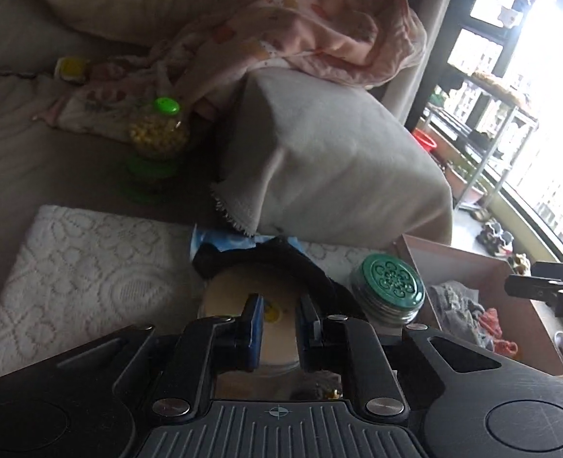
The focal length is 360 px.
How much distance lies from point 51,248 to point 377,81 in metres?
0.517

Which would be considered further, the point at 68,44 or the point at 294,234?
the point at 68,44

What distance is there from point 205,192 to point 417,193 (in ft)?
1.032

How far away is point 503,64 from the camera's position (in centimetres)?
206.2

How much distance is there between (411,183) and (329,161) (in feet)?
0.370

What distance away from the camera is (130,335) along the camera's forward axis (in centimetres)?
8.4

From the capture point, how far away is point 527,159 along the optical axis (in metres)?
2.006

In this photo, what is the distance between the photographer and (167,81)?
0.545 meters

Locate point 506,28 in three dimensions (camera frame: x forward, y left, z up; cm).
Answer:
(197.3, -164.9, 144.2)

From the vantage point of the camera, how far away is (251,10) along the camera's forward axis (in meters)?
0.514

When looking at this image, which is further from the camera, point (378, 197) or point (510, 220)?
point (510, 220)

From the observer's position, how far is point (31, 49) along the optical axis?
2.096 feet

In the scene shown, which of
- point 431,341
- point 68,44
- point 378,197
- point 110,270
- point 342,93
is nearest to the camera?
point 431,341

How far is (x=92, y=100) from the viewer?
582mm

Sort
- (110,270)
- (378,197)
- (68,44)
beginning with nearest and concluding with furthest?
(110,270), (378,197), (68,44)

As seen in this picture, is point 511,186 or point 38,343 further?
point 511,186

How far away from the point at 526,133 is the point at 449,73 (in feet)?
2.209

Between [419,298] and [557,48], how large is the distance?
98.47 inches

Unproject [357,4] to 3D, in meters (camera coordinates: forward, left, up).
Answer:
(0.565, -0.140, 0.410)

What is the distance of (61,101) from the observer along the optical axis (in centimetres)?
57.0

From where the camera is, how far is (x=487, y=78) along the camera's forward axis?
1815 mm

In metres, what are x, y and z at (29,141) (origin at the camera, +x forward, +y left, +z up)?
(0.486, 0.420, 0.142)

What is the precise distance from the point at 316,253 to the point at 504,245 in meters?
1.766
